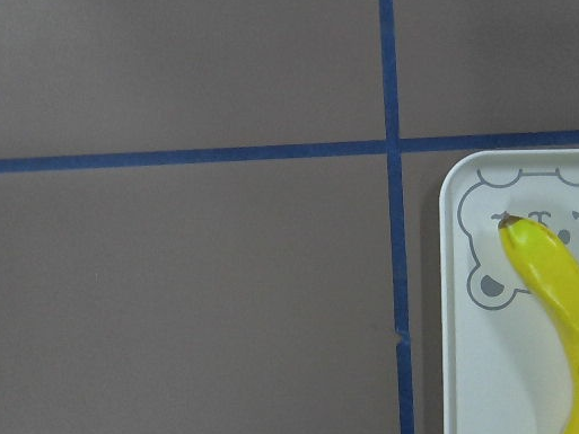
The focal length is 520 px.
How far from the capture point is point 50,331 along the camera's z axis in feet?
1.23

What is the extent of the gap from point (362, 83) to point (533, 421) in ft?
0.87

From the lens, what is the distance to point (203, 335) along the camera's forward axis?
36.9 cm

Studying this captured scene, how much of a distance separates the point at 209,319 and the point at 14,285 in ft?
0.46

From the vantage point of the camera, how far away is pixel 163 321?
1.215 ft

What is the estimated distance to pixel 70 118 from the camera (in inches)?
14.91

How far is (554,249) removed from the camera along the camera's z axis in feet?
1.07

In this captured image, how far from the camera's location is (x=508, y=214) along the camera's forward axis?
1.175 ft

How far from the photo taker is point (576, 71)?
363 mm

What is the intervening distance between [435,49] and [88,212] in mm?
268

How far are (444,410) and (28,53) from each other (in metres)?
0.39

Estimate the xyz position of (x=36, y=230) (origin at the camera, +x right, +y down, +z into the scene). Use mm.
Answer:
(-178, 10, 377)

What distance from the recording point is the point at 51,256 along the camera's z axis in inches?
14.80

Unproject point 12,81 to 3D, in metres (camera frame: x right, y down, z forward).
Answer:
(-0.194, -0.095, 0.382)

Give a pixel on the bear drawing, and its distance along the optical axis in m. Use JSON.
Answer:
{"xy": [578, 206], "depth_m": 0.359}
